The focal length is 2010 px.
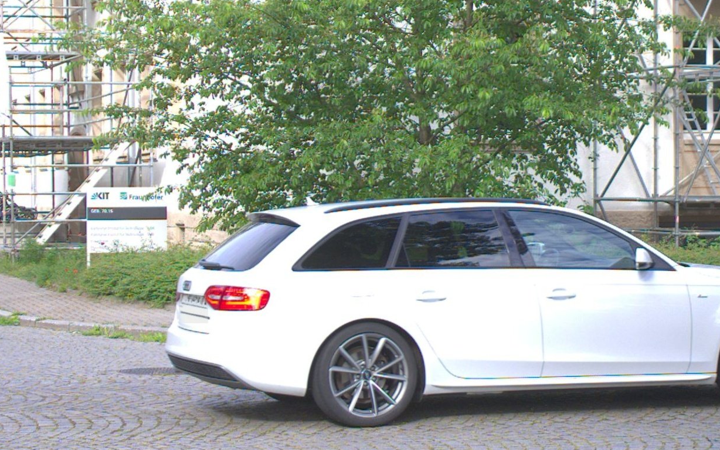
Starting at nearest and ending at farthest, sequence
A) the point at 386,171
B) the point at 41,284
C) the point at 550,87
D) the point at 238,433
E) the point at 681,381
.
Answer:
1. the point at 238,433
2. the point at 681,381
3. the point at 550,87
4. the point at 386,171
5. the point at 41,284

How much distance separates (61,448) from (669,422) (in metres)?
3.91

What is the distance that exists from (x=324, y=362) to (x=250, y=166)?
14692mm

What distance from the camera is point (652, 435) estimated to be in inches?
482

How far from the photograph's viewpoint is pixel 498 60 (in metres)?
24.9

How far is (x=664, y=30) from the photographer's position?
2703 cm

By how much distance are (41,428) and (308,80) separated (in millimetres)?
13796

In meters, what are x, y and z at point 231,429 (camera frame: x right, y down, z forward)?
(-0.79, 1.26, 12.48)

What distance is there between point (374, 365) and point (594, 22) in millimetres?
14805

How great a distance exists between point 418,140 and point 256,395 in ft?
46.0

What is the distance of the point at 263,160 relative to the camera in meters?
27.1

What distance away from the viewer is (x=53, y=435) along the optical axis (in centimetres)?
1212

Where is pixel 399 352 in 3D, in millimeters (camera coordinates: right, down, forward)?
(247, 788, 12509)

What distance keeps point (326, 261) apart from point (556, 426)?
5.88 feet

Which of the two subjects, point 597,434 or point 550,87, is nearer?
point 597,434

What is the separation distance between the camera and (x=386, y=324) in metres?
12.5

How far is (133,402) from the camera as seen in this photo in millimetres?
13851

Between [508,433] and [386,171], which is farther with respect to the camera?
[386,171]

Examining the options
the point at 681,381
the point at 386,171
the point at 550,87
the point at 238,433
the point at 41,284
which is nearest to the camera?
the point at 238,433

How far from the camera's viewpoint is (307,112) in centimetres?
2672

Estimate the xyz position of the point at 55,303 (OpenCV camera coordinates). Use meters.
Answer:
(-3.98, 1.02, 26.35)

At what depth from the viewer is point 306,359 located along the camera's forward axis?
1235 centimetres

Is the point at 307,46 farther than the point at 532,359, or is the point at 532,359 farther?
the point at 307,46
